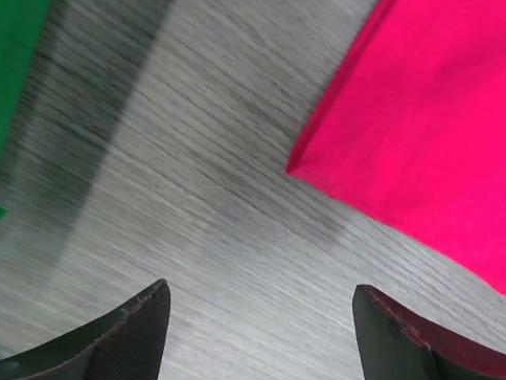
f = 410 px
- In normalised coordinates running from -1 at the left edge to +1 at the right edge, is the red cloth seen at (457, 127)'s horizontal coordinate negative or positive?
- positive
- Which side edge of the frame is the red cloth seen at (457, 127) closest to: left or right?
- right
